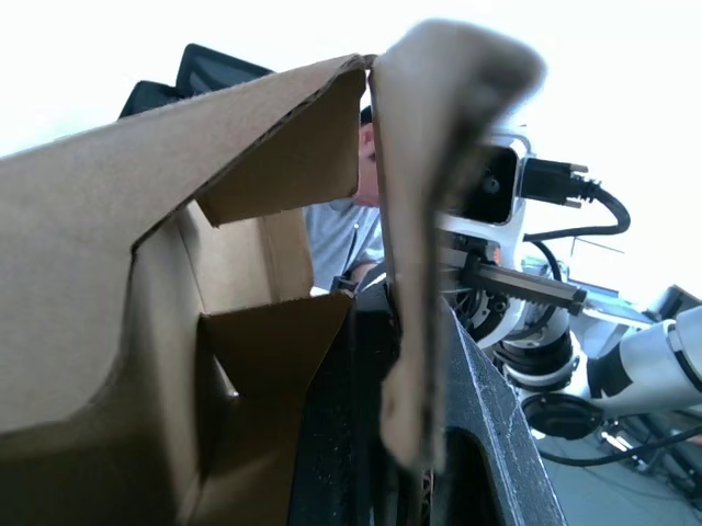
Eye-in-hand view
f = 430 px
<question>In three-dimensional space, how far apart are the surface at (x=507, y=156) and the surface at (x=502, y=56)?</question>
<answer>Going straight from the surface at (x=507, y=156) to the surface at (x=502, y=56) covers 0.105m.</answer>
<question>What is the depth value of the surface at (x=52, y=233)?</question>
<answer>The z-distance from the camera to the surface at (x=52, y=233) is 0.070m.</answer>
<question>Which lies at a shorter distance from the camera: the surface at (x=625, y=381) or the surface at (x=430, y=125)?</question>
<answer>Of the two, the surface at (x=625, y=381) and the surface at (x=430, y=125), the one nearest the camera is the surface at (x=430, y=125).</answer>
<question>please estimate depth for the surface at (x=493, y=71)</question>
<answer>The surface at (x=493, y=71) sits 0.082m from the camera.</answer>
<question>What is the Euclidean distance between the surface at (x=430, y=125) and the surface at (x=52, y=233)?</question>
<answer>Straight-line distance, the surface at (x=430, y=125) to the surface at (x=52, y=233): 0.065m.</answer>
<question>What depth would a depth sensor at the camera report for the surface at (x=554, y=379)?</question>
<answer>The surface at (x=554, y=379) lies at roughly 0.328m from the camera.</answer>
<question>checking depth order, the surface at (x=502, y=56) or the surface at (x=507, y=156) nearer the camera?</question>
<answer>Comparing the surface at (x=502, y=56) and the surface at (x=507, y=156), the smaller distance from the camera belongs to the surface at (x=502, y=56).</answer>
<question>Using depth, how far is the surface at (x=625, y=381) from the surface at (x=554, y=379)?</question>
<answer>In the real scene, the surface at (x=625, y=381) and the surface at (x=554, y=379) are separated by 0.058m, point to point.</answer>
